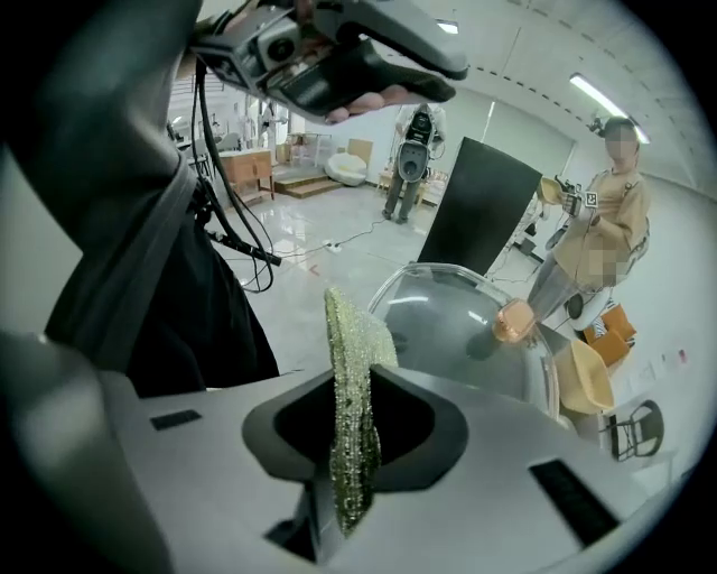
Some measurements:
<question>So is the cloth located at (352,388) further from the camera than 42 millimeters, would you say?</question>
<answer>yes</answer>
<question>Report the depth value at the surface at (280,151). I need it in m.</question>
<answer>3.250 meters</answer>
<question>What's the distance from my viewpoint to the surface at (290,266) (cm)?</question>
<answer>138.1 centimeters</answer>
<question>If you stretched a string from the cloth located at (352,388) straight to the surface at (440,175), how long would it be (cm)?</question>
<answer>424.7 centimeters</answer>
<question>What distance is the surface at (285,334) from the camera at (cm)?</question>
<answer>95.8 centimeters</answer>
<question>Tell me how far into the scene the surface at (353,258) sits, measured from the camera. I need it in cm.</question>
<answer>159.7 centimeters</answer>
